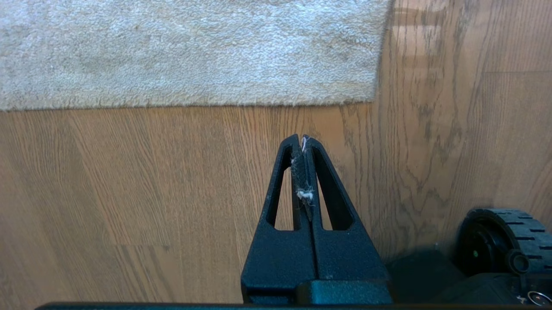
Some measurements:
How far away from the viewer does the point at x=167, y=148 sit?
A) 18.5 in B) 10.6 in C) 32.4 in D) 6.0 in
A
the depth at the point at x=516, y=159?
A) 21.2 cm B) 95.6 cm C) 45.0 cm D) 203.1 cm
C
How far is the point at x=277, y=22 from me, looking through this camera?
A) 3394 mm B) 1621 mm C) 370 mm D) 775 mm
C
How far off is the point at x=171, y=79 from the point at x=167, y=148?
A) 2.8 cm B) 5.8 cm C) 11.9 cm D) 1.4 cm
C
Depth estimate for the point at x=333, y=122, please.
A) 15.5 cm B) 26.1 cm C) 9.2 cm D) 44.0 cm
D
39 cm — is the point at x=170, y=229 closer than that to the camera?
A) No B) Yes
A
